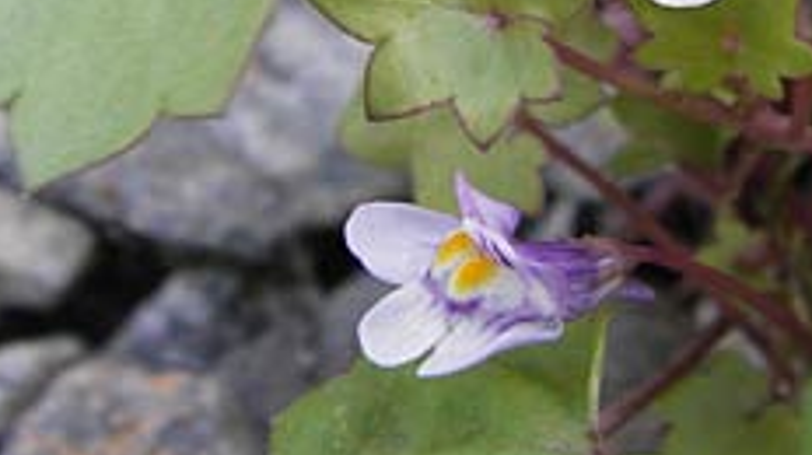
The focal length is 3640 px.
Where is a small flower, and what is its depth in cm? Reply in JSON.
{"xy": [470, 281], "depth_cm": 14.8}
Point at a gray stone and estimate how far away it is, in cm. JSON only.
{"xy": [246, 155], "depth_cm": 18.8}
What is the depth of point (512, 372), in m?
0.153
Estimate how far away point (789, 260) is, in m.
0.166
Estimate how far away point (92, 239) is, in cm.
18.6
